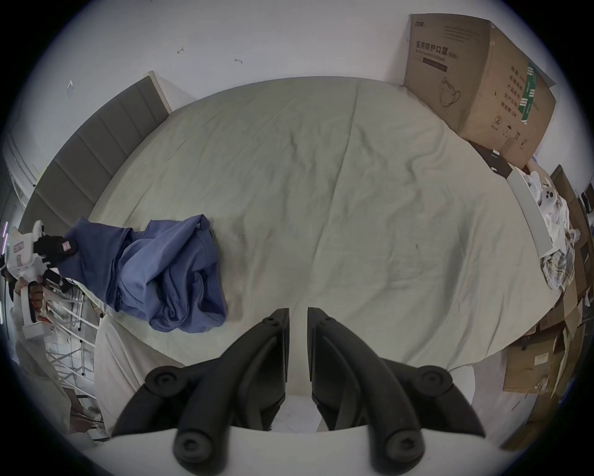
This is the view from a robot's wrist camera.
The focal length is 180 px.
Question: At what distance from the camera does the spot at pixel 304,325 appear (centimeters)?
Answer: Roughly 18.5 centimeters from the viewpoint.

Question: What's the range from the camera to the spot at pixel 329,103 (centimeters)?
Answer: It's about 44.2 centimeters away.

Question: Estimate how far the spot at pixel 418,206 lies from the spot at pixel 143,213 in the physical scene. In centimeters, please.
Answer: Looks like 55.7 centimeters.

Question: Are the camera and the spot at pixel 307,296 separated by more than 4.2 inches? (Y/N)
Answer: Y

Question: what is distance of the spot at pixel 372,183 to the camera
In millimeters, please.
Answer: Roughly 266 millimeters from the viewpoint.

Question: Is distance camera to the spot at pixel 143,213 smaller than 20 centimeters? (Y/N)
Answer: N

